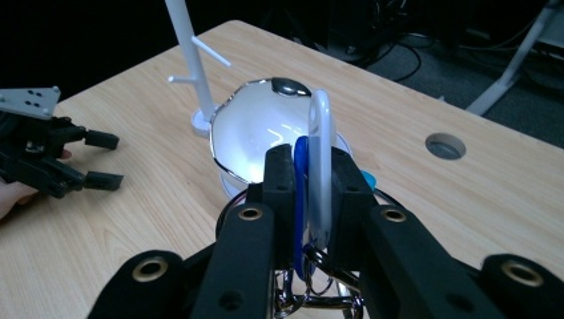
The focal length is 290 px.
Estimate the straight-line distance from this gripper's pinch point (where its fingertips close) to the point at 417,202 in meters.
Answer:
0.26

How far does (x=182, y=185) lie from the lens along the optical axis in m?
0.37

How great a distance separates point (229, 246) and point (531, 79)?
2.00 m

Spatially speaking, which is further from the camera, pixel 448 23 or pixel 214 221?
pixel 448 23

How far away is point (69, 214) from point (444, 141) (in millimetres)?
500

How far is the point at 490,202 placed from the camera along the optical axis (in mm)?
321

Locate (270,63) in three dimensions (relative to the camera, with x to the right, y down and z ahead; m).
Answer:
(-0.020, -0.181, 0.545)

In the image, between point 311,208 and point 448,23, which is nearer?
point 311,208

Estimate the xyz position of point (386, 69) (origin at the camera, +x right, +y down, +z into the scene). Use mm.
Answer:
(592, -506, 1627)

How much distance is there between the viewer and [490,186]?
33.5 cm

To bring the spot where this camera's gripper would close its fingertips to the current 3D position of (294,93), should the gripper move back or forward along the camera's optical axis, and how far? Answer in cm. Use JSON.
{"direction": "forward", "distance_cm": 17.3}

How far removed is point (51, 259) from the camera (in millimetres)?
317

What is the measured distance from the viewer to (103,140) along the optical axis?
1.323 ft

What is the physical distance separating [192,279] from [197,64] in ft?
1.12

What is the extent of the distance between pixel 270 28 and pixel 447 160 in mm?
1433

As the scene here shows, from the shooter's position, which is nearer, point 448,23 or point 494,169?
point 494,169

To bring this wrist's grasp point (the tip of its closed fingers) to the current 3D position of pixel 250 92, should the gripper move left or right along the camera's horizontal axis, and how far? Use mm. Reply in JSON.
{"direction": "left", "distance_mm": 43}

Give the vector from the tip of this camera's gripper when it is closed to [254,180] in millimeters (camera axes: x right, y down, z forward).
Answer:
(-34, 13, 165)

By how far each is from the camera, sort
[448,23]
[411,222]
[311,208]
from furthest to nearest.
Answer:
[448,23] → [311,208] → [411,222]

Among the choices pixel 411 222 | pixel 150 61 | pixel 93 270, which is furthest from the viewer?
pixel 150 61

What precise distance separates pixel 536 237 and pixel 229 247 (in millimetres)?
362

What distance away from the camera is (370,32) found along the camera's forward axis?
1656 mm

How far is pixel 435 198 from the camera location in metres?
0.33

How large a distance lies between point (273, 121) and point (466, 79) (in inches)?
63.51

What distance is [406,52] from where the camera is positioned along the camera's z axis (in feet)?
5.66

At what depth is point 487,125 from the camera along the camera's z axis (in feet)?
1.31

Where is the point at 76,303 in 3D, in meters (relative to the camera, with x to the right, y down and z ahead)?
(-0.203, 0.143, 0.285)
